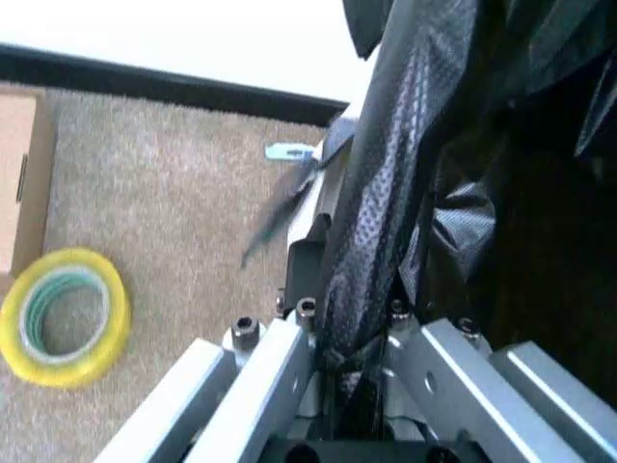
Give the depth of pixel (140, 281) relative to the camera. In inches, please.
approx. 17.4 inches

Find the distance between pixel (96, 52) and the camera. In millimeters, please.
approx. 453 millimeters

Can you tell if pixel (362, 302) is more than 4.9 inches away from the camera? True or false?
false

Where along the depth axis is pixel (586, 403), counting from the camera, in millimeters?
approx. 69 millimeters

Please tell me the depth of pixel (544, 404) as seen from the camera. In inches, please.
approx. 2.8 inches

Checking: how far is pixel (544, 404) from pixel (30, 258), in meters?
approx. 0.510 meters

